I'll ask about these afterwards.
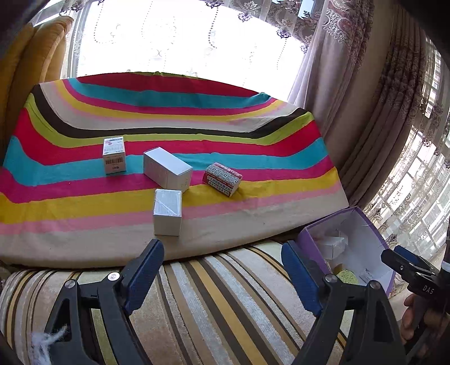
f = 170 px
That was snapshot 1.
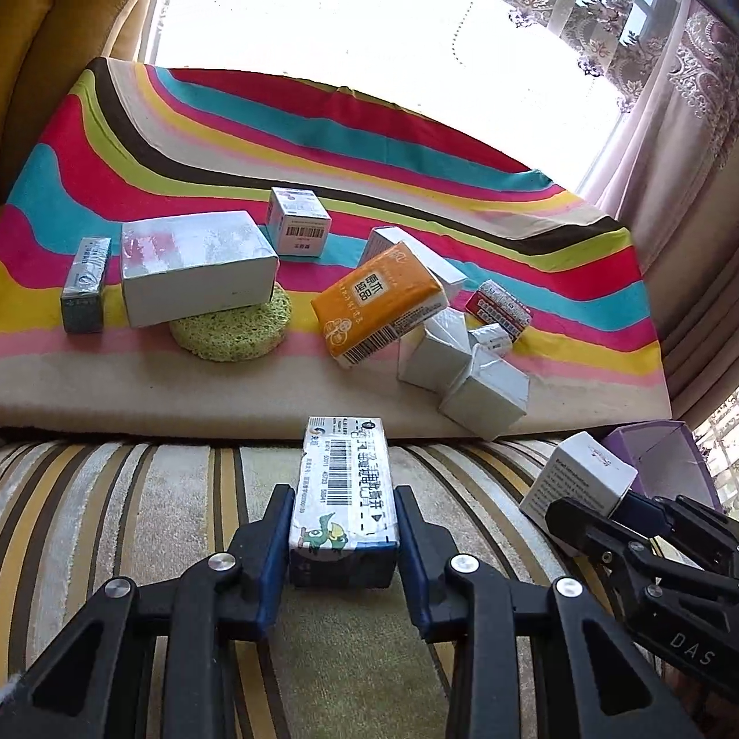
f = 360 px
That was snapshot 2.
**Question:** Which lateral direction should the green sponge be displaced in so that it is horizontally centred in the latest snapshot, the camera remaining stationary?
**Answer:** right

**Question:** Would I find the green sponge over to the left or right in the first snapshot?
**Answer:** right

